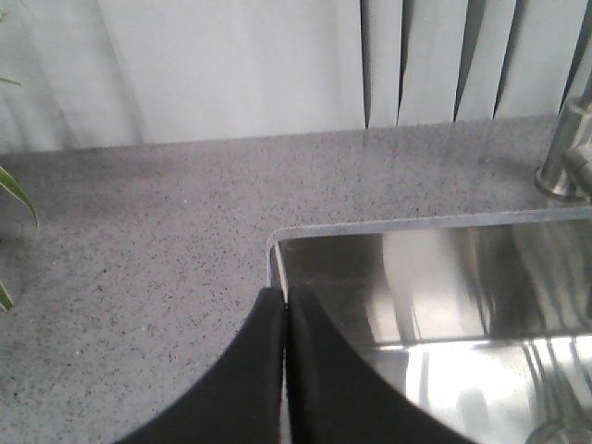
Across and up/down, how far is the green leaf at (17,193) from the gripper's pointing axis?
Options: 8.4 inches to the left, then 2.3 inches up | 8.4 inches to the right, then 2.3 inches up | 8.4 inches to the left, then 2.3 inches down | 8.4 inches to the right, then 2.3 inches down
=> 8.4 inches to the left, then 2.3 inches down
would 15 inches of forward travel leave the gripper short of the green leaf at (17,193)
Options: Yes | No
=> No
